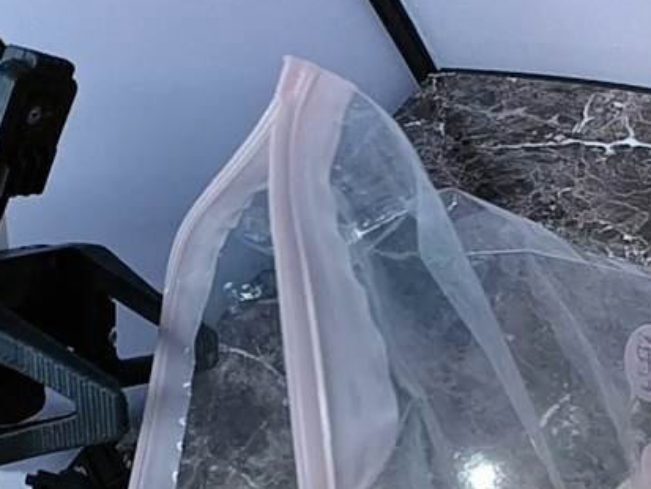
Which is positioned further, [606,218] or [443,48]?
[443,48]

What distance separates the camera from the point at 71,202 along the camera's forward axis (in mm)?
574

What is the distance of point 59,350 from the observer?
0.449 ft

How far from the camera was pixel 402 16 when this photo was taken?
2.552ft

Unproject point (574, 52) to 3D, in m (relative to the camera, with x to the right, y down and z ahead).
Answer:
(0.313, -0.246, 0.607)

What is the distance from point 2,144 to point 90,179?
1.485 ft

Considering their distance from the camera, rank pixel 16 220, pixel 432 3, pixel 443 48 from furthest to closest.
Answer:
pixel 443 48, pixel 432 3, pixel 16 220

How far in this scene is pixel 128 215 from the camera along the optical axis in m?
0.616

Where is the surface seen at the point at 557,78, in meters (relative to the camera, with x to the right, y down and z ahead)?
(0.303, -0.222, 0.645)

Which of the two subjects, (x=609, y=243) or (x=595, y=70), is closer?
(x=609, y=243)

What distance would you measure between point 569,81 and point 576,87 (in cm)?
2.1

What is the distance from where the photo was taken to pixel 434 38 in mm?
781

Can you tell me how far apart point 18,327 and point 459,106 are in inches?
25.99

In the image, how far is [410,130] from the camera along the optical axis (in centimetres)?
72.5

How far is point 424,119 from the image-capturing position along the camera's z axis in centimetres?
72.2

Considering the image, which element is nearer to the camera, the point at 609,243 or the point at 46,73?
the point at 46,73

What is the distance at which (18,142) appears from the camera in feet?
0.555

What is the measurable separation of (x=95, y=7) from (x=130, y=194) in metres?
0.228

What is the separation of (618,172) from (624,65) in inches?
6.86

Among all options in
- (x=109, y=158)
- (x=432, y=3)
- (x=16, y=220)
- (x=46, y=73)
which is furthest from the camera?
(x=432, y=3)

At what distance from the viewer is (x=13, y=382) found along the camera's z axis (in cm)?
16.1

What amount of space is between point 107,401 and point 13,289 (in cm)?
8.3

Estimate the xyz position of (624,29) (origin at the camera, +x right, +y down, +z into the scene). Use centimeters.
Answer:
(34.3, -25.4, 52.7)
